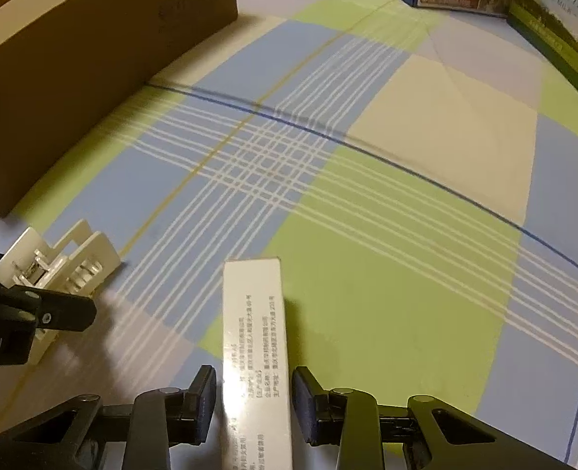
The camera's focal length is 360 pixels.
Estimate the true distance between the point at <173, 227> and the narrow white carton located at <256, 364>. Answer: Close to 127 mm.
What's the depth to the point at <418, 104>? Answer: Estimated at 291 mm.
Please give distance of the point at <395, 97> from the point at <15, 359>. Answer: That's roughly 317 mm.
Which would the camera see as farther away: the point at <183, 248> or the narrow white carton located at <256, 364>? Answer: The point at <183, 248> is deeper.
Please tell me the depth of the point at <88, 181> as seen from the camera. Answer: I'd estimate 244 mm.
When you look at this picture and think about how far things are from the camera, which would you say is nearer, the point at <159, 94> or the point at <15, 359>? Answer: The point at <15, 359> is the nearer one.
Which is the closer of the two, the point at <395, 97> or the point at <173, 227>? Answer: I'd say the point at <173, 227>.
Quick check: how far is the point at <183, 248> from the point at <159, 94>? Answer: Around 172 mm.
